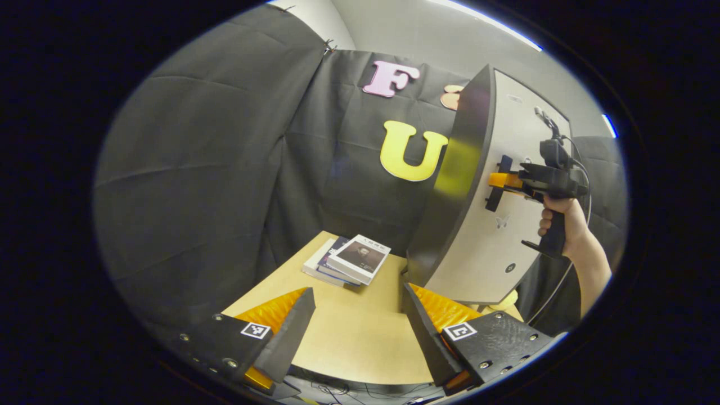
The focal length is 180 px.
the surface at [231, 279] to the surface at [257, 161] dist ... 28.1 inches
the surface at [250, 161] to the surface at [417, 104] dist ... 37.1 inches
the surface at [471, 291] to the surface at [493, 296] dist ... 5.5 inches
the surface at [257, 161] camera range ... 28.5 inches
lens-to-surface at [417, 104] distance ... 32.7 inches
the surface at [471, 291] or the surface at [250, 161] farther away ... the surface at [250, 161]
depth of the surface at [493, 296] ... 16.9 inches
